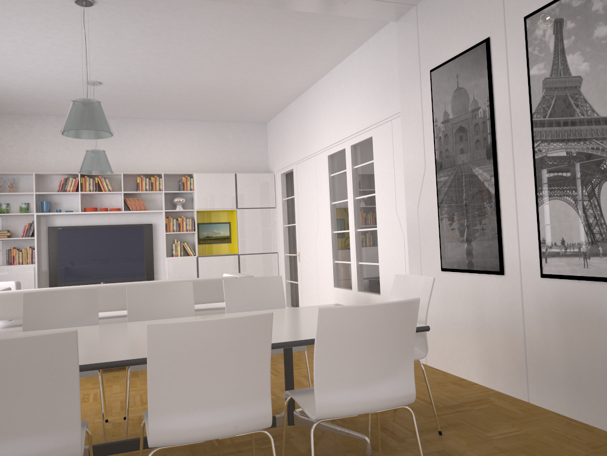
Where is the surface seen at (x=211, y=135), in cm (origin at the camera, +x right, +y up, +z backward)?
(-171, 153, -982)

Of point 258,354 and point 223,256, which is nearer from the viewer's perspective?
point 258,354

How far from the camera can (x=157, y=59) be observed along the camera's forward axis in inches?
254

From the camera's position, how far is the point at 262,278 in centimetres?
416

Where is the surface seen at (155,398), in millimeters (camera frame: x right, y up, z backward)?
(-550, -672, -1946)

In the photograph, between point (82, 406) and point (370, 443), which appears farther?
point (82, 406)

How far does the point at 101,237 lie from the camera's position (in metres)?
8.90

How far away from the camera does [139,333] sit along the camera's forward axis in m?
2.91

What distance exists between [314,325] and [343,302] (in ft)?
13.5

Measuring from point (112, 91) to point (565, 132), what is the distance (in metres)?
6.37

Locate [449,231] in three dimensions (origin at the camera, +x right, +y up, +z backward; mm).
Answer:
(1238, -126, -4454)

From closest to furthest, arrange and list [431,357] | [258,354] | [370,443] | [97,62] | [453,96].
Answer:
[258,354] < [370,443] < [453,96] < [431,357] < [97,62]

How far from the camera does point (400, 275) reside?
3.63 metres

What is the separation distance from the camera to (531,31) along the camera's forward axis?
353 cm

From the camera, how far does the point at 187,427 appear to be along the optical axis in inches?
77.0

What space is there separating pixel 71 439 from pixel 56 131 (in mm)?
8153

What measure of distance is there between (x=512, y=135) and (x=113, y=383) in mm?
3926

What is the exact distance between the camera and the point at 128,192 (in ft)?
29.2

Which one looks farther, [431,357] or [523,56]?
[431,357]

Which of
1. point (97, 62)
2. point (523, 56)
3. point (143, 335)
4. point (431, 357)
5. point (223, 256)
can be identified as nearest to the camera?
point (143, 335)

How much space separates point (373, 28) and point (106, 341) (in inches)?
177

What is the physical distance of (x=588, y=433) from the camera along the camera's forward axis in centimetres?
307

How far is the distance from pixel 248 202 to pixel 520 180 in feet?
21.0
